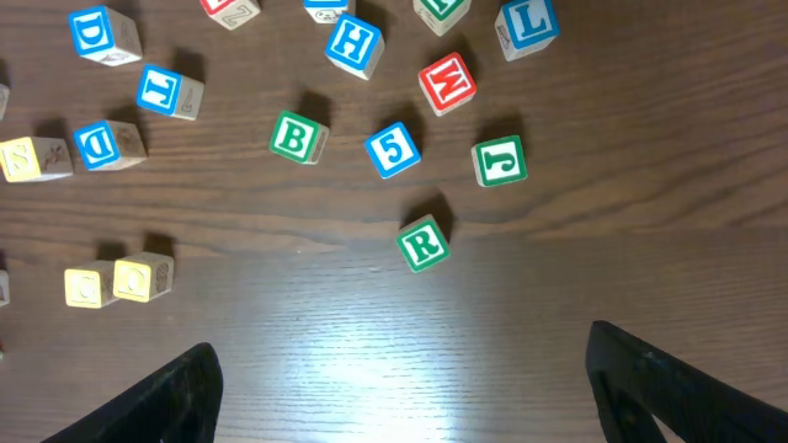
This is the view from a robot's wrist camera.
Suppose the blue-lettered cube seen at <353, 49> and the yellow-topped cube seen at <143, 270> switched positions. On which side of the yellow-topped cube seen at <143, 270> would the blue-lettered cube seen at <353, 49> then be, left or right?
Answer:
Left
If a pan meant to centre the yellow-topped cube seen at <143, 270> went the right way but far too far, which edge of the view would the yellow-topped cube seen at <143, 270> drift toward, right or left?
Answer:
Right
